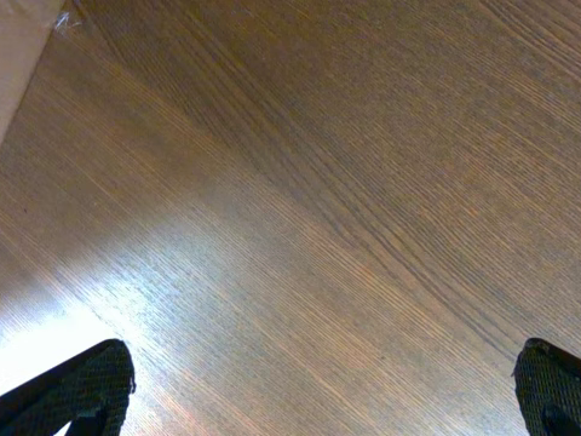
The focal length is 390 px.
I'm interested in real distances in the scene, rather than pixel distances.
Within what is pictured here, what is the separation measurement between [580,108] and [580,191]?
0.050 meters

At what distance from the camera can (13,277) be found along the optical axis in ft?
1.300

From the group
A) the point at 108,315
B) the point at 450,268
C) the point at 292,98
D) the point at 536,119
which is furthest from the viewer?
the point at 108,315

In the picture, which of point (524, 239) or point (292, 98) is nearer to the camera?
point (524, 239)

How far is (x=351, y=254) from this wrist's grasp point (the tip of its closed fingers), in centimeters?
18.7

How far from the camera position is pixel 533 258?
0.779 ft

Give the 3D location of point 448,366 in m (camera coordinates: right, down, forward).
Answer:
(0.111, 0.104, 0.265)

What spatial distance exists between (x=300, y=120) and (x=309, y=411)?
0.729 feet

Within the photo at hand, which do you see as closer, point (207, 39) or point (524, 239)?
point (524, 239)

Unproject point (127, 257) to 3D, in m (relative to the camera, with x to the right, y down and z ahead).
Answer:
(-0.136, 0.033, 0.347)

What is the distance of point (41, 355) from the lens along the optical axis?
39.8cm

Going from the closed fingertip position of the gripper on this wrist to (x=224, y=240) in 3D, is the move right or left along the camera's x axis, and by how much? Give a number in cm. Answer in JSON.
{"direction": "left", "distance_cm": 5.9}

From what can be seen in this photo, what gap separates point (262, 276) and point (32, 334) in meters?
0.252

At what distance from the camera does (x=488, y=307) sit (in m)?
0.251

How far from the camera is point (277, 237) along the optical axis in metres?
0.297

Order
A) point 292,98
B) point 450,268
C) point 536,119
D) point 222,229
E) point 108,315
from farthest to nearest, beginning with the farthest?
point 108,315 > point 222,229 > point 292,98 > point 450,268 > point 536,119

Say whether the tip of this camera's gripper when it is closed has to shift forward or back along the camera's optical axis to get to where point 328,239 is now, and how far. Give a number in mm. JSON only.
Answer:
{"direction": "forward", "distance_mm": 189}

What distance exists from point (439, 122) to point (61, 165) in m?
0.315

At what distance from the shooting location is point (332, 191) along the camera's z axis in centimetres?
27.8

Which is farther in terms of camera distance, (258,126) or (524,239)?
(258,126)

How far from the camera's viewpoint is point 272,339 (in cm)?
30.9

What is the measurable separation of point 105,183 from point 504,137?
30.8 cm

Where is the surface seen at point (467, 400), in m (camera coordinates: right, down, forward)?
(0.125, 0.128, 0.263)

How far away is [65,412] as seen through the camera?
0.076 m

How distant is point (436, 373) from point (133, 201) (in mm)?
271

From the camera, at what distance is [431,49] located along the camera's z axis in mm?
243

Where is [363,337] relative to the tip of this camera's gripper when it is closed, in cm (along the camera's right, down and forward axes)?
(4.5, 5.3, 18.9)
